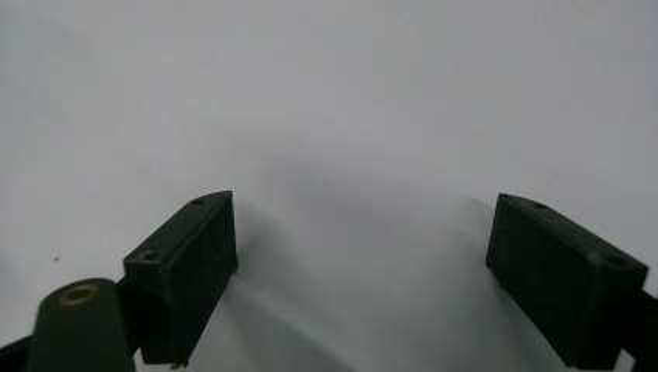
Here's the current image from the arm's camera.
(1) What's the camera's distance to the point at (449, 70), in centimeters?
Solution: Approximately 14.1 centimeters
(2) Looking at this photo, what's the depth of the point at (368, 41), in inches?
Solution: Approximately 5.9 inches
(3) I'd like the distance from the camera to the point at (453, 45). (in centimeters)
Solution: Approximately 15.0 centimeters
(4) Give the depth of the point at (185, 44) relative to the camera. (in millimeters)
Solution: Approximately 150 millimeters
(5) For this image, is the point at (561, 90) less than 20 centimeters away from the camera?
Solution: Yes
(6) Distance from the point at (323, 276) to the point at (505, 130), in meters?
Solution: Approximately 0.087 meters
